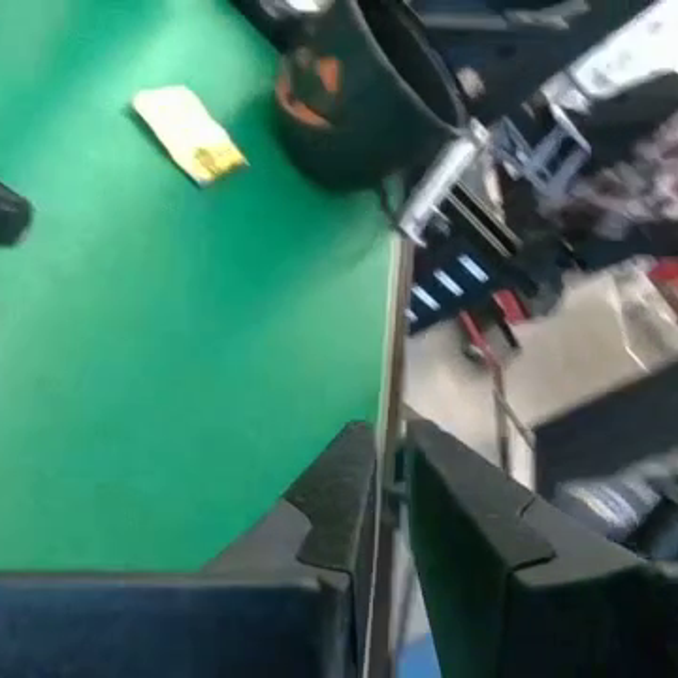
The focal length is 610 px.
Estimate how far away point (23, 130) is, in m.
0.38
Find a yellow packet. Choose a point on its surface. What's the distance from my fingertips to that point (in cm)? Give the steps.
Where the fingertips would meet: pixel (395, 451), depth ~ 11.0 cm
Yellow packet: pixel (198, 144), depth ~ 48.5 cm
Forward = object depth - fingertip depth = 48.5 - 11.0 = 37.5 cm
Right of the fingertips ~ -12.2 cm
Down from the fingertips ~ -17.8 cm
Total distance = sqrt(forward**2 + right**2 + down**2) = sqrt(37.5**2 + (-12.2)**2 + (-17.8)**2) = 43.3 cm
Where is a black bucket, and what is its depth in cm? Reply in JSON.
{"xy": [370, 112], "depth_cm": 50.9}
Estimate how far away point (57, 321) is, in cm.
33.6
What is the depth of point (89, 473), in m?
0.31
